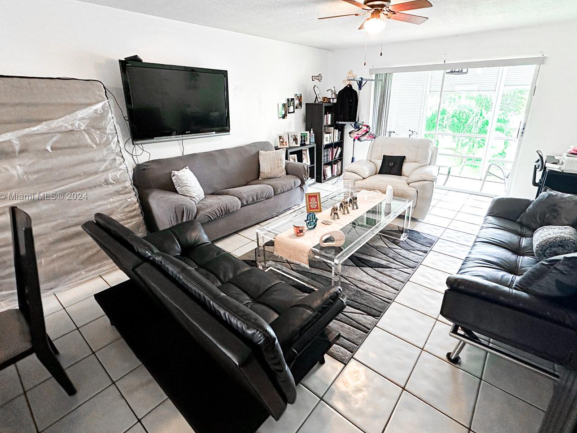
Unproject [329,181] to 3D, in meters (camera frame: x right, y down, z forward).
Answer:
(0.83, -0.72, 5.49)

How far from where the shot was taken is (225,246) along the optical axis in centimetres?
313

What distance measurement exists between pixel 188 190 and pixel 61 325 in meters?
1.53

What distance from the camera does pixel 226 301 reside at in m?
1.09

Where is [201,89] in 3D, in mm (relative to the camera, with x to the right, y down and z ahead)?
(-1045, -1553, 3365)

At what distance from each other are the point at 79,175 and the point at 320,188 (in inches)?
134

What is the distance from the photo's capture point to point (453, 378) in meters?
1.65

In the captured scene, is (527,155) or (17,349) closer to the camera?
(17,349)

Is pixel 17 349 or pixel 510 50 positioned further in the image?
pixel 510 50

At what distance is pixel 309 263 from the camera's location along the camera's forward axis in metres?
2.62

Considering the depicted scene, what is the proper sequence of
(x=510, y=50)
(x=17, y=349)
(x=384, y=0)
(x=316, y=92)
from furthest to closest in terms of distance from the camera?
(x=316, y=92), (x=510, y=50), (x=384, y=0), (x=17, y=349)

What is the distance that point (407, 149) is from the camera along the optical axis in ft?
13.0

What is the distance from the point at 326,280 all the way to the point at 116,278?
73.8 inches

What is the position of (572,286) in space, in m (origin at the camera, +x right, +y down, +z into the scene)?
(1.37, 0.33, 1.31)

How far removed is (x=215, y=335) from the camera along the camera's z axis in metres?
0.99

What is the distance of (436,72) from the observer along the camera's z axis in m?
4.52

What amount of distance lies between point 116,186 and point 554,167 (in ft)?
15.2

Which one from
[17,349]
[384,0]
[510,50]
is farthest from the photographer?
[510,50]

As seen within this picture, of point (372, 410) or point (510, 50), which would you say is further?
point (510, 50)

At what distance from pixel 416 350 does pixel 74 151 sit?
3.10 m

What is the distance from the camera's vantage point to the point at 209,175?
3.54 metres

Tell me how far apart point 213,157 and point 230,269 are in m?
2.05

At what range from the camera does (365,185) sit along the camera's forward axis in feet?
12.0
